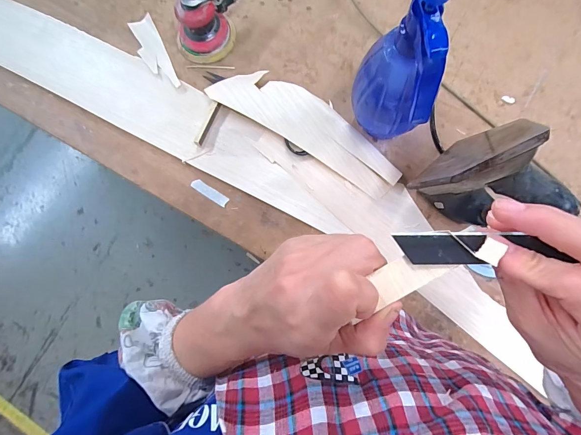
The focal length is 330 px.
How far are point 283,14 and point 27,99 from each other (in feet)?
1.764

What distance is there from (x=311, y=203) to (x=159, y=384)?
0.407 metres

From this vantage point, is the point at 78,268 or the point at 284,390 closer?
the point at 284,390

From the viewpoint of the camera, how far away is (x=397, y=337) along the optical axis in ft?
0.995

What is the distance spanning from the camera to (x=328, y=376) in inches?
8.46

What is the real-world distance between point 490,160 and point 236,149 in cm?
41.9

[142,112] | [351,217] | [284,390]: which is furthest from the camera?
[142,112]

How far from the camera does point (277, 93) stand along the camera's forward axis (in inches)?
24.13

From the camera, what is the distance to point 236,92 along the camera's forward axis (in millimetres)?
620

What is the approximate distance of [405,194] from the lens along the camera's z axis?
586mm

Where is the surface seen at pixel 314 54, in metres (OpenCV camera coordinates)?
(0.047, -0.321, 0.651)

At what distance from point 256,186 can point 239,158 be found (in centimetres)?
6.4

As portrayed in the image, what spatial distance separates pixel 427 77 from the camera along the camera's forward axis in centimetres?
39.2

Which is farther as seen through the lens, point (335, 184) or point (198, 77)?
point (198, 77)

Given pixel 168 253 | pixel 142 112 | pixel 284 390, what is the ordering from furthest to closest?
pixel 168 253
pixel 142 112
pixel 284 390

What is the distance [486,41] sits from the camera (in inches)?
24.63

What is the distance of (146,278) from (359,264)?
136.7 cm

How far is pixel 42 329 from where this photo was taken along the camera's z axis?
1370 mm

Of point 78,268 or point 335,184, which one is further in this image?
point 78,268

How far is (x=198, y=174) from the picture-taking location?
622mm

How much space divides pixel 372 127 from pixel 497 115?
0.848ft

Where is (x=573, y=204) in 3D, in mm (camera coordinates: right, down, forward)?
(321, -15, 369)

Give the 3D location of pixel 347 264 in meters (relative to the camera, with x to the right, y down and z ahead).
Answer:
(0.029, 0.024, 0.169)
